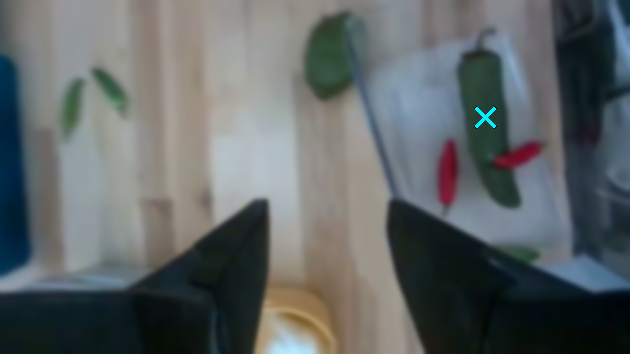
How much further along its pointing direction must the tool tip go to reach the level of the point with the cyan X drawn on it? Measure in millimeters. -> 186 mm.
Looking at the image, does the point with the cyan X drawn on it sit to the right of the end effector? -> Yes.
